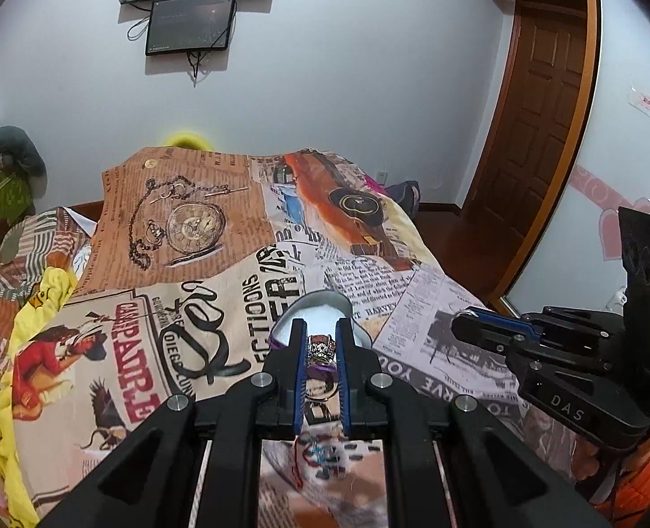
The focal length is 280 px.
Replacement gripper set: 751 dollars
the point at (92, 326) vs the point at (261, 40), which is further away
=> The point at (261, 40).
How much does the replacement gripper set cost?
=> The replacement gripper set costs 751 dollars.
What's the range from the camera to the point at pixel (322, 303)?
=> Approximately 31.3 cm.
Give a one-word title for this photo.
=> Bedroom
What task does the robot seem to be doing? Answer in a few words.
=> Handling small jewellery
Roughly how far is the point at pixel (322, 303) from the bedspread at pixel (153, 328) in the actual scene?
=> Approximately 20.1 cm.
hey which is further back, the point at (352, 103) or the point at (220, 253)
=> The point at (352, 103).
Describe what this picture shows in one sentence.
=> Black robot gripper jaws reach over a bed with a newspaper-print cover, where a small open container and some jewellery lie, with a wooden door in the background.
